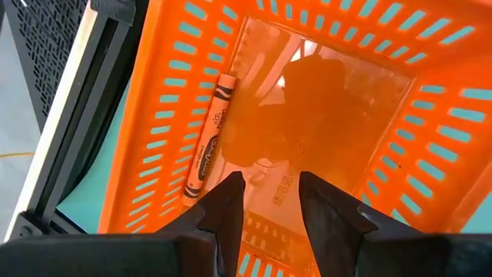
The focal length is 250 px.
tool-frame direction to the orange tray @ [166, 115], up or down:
up
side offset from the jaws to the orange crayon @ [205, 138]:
left by 3 cm
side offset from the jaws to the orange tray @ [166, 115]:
left by 4 cm
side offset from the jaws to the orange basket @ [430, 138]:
right by 6 cm
